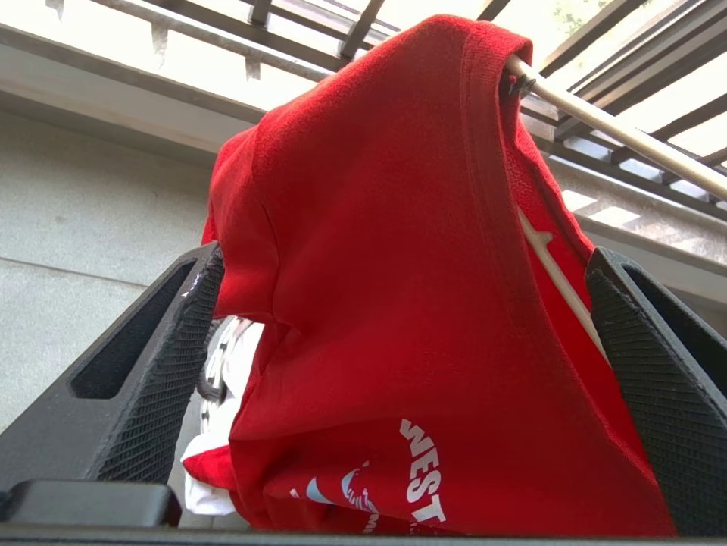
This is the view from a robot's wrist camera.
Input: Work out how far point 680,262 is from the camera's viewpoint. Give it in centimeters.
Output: It's roughly 111.5 centimeters from the lens.
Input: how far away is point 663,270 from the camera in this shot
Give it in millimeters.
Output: 1152 millimeters from the camera.
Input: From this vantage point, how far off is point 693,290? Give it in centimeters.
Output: I'd say 127.9 centimeters.
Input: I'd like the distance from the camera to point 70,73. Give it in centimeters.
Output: The camera is 62.5 centimeters from point 70,73.
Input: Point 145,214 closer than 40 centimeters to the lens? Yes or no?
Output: No.
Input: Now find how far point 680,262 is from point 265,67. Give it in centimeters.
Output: About 99.3 centimeters apart.
